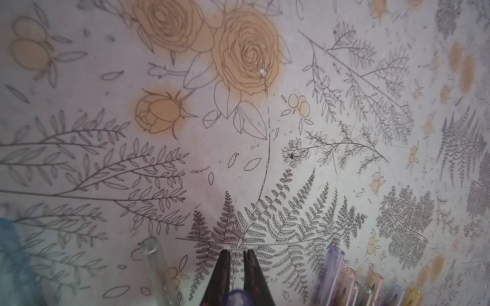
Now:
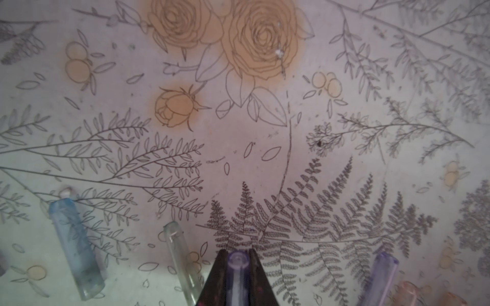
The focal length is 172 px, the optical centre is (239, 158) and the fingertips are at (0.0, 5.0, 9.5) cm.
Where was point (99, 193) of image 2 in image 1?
[53, 210]
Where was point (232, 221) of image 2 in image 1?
[213, 231]
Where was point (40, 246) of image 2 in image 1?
out of view
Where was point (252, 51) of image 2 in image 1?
[240, 66]
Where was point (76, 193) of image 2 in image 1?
[16, 211]
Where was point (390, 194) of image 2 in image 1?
[339, 198]
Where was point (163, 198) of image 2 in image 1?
[140, 211]
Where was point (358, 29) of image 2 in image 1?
[322, 63]
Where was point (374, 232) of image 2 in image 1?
[328, 230]
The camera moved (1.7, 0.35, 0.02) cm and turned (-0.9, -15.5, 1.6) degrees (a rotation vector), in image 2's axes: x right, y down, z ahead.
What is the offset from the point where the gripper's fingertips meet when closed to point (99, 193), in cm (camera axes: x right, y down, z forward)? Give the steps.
Match in image 1: (53, 210)
Lens distortion: small
With the camera's turn undone = (53, 210) rotated by (0.9, 15.5, -1.6) degrees = (134, 201)
Disparity in x = 134 - 99 = 35 px
Pixels from centre = 134 - 239 = -105 px
Depth = (focal length × move right - pixels from centre × move ahead) / disparity = (172 × 1.7 - (-105) × 0.02) / 35 = (292.4 - (-2.1)) / 35 = 294.5 / 35 = 8.4 cm
Right of the camera = (x - centre x) × depth / focal length = (99 - 239) × 8.4 / 172 = -6.8 cm
Down from the camera = (y - centre y) × depth / focal length = (193 - 158) × 8.4 / 172 = 1.7 cm
Offset = (right, down, depth) - fingertips = (-6.8, 1.7, 8.4) - (0.0, 5.0, 9.5) = (-6.8, -3.3, -1.1) cm
Between the fingers? no
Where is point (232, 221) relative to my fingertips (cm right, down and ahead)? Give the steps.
Match in image 1: (213, 231)
Lens distortion: small
With the camera's turn undone = (213, 231) rotated by (0.9, 15.5, -1.6) degrees = (262, 228)
Disparity in x = 262 - 232 = 30 px
Pixels from centre = 262 - 239 = 23 px
Depth = (focal length × move right - pixels from centre × move ahead) / disparity = (172 × 1.7 - 23 × 0.02) / 30 = (292.4 - 0.46) / 30 = 291.94 / 30 = 9.7 cm
Right of the camera ≈ -0.4 cm
Down from the camera ≈ 3.3 cm
Offset = (right, down, depth) - fingertips = (-0.4, 3.3, 9.7) - (0.0, 5.0, 9.5) = (-0.4, -1.7, 0.2) cm
Between the fingers? maybe
